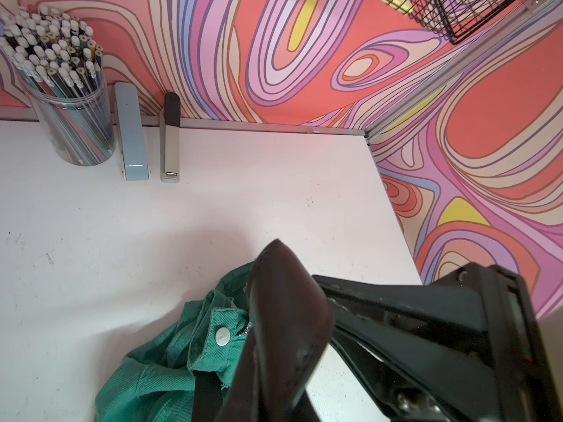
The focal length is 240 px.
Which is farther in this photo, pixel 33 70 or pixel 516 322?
pixel 33 70

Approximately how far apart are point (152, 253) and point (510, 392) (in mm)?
410

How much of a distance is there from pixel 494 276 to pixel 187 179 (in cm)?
44.0

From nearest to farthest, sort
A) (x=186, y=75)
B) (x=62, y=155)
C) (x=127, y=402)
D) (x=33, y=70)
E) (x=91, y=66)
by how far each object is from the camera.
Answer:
1. (x=33, y=70)
2. (x=91, y=66)
3. (x=127, y=402)
4. (x=62, y=155)
5. (x=186, y=75)

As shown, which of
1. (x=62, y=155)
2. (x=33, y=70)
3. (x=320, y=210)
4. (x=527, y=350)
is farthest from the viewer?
(x=320, y=210)

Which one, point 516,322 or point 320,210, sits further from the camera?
point 320,210

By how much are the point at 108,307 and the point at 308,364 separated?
1.246 ft

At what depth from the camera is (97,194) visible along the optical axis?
36.0cm

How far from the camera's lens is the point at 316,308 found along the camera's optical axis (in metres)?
0.076

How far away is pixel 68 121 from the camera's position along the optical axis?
0.277 m

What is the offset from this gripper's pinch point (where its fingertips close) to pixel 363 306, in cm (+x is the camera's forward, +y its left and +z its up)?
(2.8, -4.8, 0.4)

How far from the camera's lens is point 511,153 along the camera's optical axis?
577 mm

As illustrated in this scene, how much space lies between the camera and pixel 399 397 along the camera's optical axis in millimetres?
128

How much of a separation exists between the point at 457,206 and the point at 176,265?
713 millimetres

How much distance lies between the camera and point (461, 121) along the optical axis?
0.644 metres

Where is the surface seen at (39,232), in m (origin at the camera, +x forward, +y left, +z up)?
(0.310, 0.343, -0.029)

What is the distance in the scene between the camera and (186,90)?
446 mm

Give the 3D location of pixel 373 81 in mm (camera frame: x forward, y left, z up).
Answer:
(616, -232, 309)

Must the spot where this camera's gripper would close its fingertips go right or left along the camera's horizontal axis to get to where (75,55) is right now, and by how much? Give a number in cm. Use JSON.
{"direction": "left", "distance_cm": 20.9}

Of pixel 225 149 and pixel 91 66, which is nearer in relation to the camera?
pixel 91 66

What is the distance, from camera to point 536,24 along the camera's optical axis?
527mm

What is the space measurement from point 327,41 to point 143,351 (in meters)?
0.585

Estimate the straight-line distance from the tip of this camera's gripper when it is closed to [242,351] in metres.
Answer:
0.018

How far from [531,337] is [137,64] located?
0.511m

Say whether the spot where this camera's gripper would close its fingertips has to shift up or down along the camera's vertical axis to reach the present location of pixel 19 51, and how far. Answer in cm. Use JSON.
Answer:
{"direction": "up", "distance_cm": 19.2}

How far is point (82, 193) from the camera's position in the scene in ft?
1.147

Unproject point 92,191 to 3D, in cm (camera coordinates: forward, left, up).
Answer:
(35.7, 30.5, 2.9)
